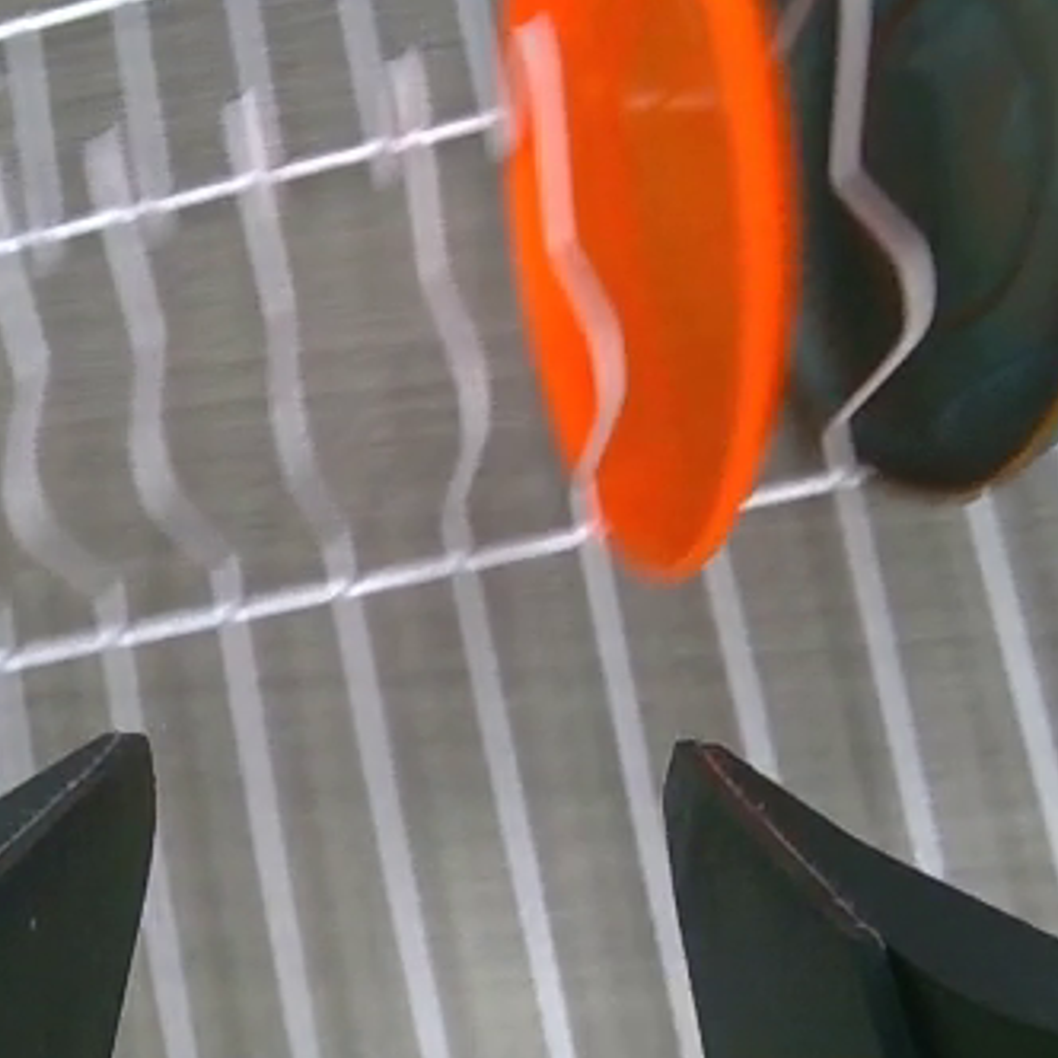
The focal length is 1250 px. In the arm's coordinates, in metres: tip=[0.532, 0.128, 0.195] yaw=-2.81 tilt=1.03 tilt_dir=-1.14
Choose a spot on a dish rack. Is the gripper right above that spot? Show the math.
Dish rack: at (97, 422)
Spot straight below the gripper: (527, 789)
Gap right in the picture ~ -0.119 m
Gap up in the picture ~ 0.101 m
Picture right, in the arm's axes = (cos(yaw), sin(yaw)) = (cos(-2.81), sin(-2.81)) = (-0.946, -0.326)
Picture up, in the arm's axes = (-sin(yaw), cos(yaw)) = (0.326, -0.946)
Move = gap right * picture right + gap up * picture up = -0.119 * (-0.946, -0.326) + 0.101 * (0.326, -0.946) = (0.145, -0.057) m
Target = tip + move = (0.532, 0.128) + (0.145, -0.057) = (0.677, 0.071) m
Length of the move = sqrt(0.145**2 + (-0.057)**2) = 0.156 m
Lined up (within 0.02 m)? 0.156 >= 0.02, so no
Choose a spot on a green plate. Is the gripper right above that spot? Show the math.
Green plate: at (1027, 78)
Spot straight below the gripper: (527, 789)
Gap right in the picture ~ 0.098 m
Gap up in the picture ~ 0.123 m
Picture right, in the arm's axes = (cos(yaw), sin(yaw)) = (cos(-2.81), sin(-2.81)) = (-0.946, -0.326)
Picture up, in the arm's axes = (-sin(yaw), cos(yaw)) = (0.326, -0.946)
Move = gap right * picture right + gap up * picture up = 0.098 * (-0.946, -0.326) + 0.123 * (0.326, -0.946) = (-0.053, -0.148) m
Target = tip + move = (0.532, 0.128) + (-0.053, -0.148) = (0.479, -0.020) m
Length of the move = sqrt((-0.053)**2 + (-0.148)**2) = 0.157 m
Lined up (within 0.02 m)? 0.157 >= 0.02, so no
